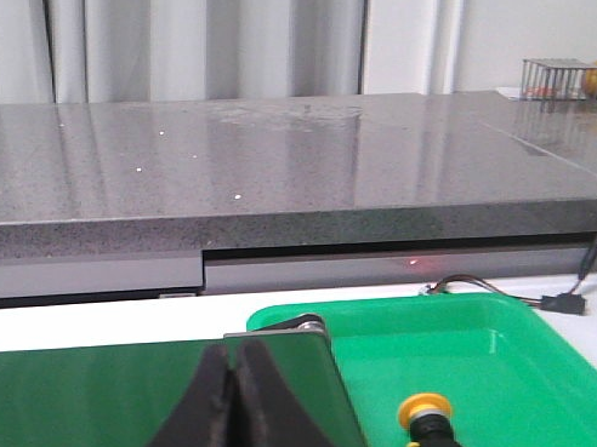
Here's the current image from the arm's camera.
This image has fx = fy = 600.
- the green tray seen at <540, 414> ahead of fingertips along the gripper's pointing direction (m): 0.280
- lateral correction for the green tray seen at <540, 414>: right
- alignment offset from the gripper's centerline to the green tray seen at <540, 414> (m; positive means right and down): 0.227, 0.223
